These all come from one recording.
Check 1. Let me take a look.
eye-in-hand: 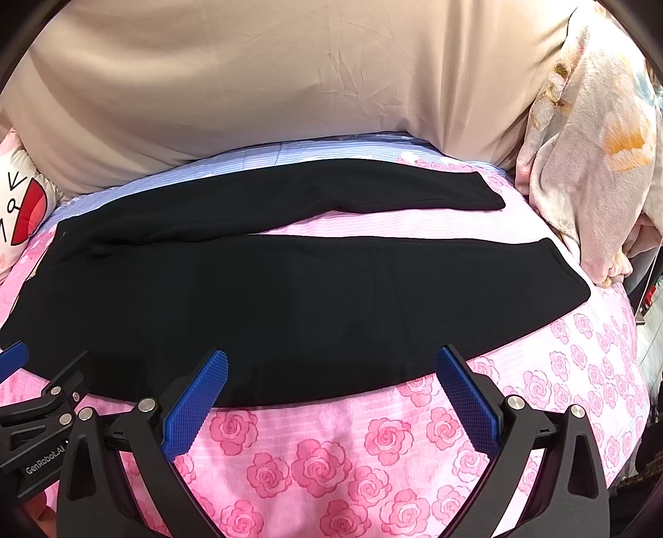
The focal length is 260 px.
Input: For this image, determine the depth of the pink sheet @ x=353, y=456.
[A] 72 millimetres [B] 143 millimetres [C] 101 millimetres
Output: [B] 143 millimetres
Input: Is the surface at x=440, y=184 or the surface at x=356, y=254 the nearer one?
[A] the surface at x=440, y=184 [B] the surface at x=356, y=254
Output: [B] the surface at x=356, y=254
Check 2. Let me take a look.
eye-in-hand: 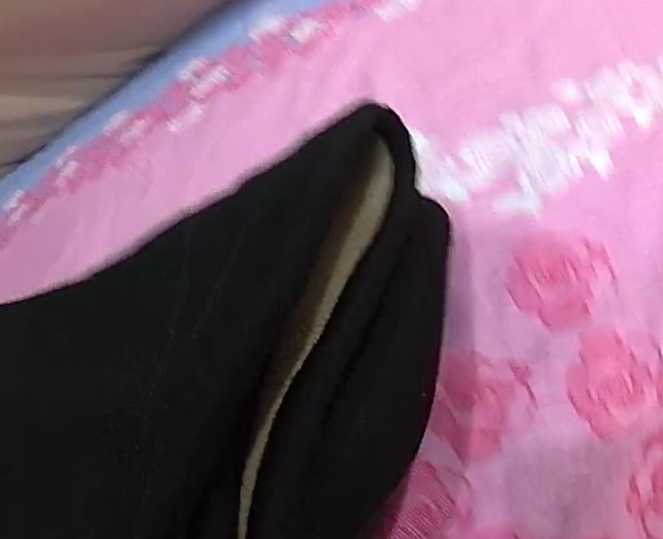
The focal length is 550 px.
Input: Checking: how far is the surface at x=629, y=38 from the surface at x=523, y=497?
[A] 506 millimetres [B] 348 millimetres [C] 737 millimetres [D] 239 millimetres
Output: [D] 239 millimetres
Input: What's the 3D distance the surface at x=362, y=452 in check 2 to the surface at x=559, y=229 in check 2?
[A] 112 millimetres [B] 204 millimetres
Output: [A] 112 millimetres
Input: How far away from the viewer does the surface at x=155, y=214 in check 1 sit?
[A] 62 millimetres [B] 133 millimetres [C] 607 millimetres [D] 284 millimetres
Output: [D] 284 millimetres
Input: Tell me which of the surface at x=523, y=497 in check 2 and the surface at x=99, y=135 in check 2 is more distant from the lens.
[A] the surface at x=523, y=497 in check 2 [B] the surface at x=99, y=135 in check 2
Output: [B] the surface at x=99, y=135 in check 2
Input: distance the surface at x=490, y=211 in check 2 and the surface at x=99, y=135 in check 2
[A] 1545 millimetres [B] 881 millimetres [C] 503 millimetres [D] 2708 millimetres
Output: [C] 503 millimetres
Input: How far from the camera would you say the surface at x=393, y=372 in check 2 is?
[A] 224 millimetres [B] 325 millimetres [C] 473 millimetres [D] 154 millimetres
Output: [D] 154 millimetres
